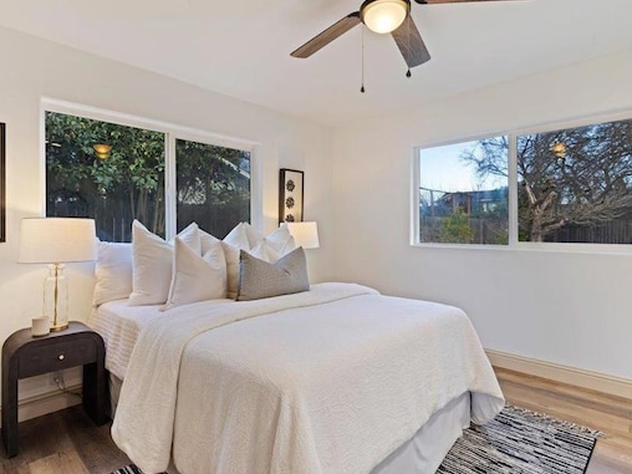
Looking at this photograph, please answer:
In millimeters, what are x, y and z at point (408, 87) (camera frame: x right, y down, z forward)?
(835, -1357, 3335)

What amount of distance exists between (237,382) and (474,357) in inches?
58.0

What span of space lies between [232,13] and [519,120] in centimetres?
252

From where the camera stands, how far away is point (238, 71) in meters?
2.93

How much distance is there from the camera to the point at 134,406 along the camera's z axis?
170 centimetres

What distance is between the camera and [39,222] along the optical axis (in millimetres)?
2047

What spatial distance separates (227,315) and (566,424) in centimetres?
221

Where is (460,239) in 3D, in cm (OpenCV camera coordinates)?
(142, 2, 369)

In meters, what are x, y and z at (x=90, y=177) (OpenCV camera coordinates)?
(-1.72, -0.46, 2.71)

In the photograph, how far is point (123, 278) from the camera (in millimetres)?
2552

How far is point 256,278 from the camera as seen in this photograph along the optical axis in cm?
245

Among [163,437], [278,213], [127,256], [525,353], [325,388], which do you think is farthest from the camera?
[278,213]

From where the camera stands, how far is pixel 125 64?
2.73 m

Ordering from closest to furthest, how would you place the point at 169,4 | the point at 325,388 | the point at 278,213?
the point at 325,388 < the point at 169,4 < the point at 278,213

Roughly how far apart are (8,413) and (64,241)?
0.95 m

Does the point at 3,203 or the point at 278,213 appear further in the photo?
the point at 278,213

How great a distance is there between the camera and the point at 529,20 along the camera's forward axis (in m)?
2.29

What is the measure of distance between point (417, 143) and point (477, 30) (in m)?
1.51

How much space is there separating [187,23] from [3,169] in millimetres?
1463

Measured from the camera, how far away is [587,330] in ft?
9.65

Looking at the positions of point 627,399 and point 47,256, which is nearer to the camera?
point 47,256

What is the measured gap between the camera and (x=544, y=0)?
2098 mm

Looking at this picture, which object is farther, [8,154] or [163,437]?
[8,154]
